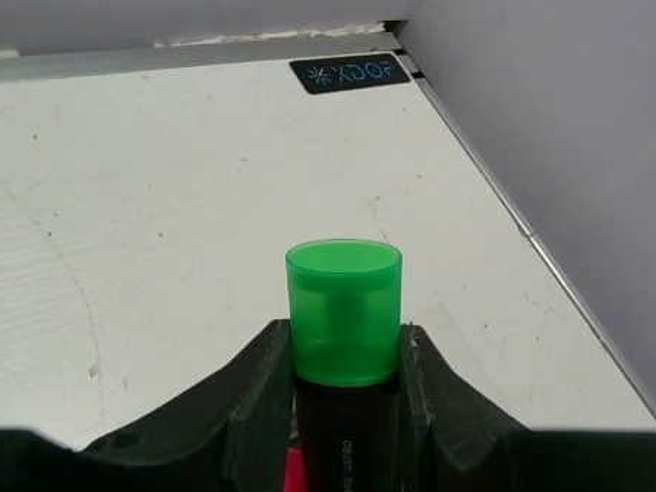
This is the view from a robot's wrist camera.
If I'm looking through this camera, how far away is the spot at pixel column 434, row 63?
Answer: about 21.7 in
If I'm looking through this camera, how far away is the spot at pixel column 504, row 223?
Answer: about 17.5 in
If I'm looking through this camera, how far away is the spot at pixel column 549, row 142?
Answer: about 18.7 in
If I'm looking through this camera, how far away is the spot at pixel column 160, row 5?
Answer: about 15.7 in
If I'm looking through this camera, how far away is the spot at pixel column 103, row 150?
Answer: about 13.4 in
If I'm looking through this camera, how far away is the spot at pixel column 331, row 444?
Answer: about 5.3 in
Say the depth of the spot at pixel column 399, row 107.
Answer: about 18.5 in
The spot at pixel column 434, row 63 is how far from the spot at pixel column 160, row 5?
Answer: about 10.3 in
